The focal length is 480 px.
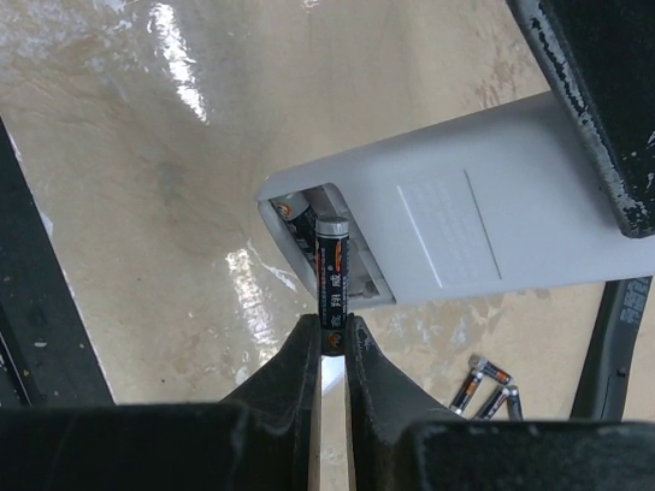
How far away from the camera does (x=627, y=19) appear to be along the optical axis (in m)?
0.078

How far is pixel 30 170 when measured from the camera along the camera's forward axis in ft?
0.830

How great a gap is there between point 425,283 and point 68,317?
8.48 inches

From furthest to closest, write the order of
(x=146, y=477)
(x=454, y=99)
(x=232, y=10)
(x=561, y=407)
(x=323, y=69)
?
(x=561, y=407) > (x=454, y=99) > (x=323, y=69) > (x=232, y=10) > (x=146, y=477)

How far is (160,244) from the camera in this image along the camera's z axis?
27.8 centimetres

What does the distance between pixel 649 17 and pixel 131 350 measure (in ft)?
0.902

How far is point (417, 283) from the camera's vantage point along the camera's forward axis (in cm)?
14.1

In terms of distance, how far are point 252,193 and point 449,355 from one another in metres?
0.193

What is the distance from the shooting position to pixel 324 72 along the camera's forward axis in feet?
1.034

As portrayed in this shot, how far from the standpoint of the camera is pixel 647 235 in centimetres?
10.4

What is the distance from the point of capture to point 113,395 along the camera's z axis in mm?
270

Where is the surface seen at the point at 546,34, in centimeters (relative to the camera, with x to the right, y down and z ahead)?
(3.4, -3.3, 7.5)

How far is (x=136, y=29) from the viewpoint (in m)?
0.271

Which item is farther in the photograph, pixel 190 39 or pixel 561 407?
pixel 561 407

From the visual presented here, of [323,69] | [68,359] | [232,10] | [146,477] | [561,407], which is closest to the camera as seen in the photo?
[146,477]

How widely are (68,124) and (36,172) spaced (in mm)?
31

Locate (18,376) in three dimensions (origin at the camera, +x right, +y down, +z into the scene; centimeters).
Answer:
(-16.7, 7.1, 25.4)

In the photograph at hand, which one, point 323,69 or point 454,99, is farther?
point 454,99

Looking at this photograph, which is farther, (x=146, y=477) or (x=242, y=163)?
(x=242, y=163)

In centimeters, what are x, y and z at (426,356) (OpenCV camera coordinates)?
(7.5, 8.4, 35.1)

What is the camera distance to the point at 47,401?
26.0cm

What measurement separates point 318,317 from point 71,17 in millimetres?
231

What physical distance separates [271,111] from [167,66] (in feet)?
0.211
